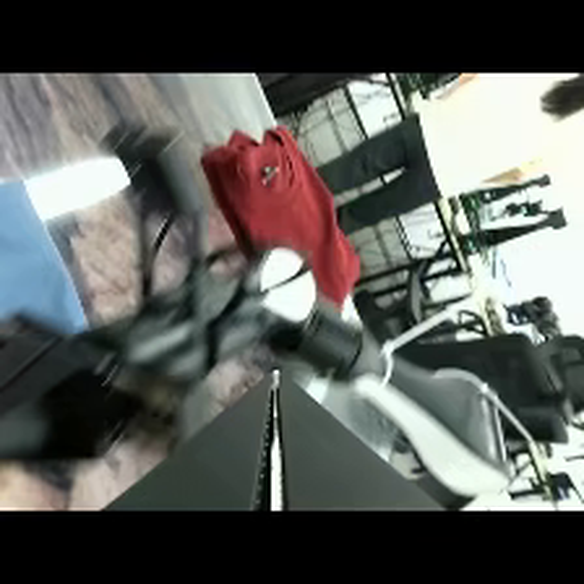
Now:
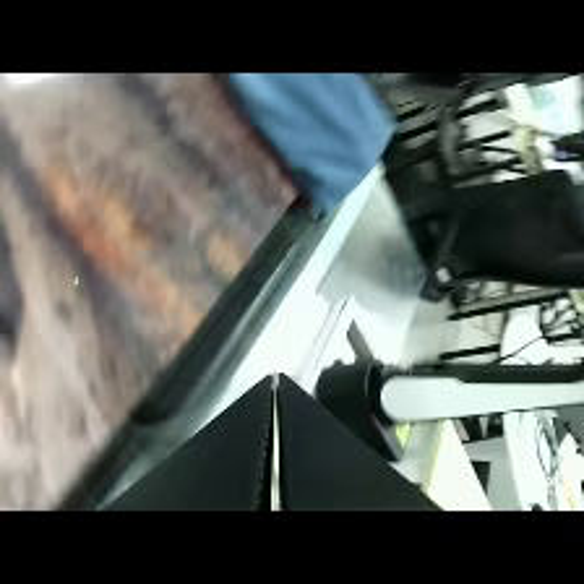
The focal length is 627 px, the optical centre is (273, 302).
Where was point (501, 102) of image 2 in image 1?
[459, 270]
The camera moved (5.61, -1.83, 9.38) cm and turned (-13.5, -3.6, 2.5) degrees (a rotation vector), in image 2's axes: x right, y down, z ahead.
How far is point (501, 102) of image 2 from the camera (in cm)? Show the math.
In image 1: (459, 270)
Lens distortion: small
Corrected for the turn = (459, 270) rotated by (13.5, 3.6, -2.5) degrees = (507, 105)
Disparity in x = 507 − 501 = 6 px, too small to triangulate
Estimated depth ≈ 205.8 cm
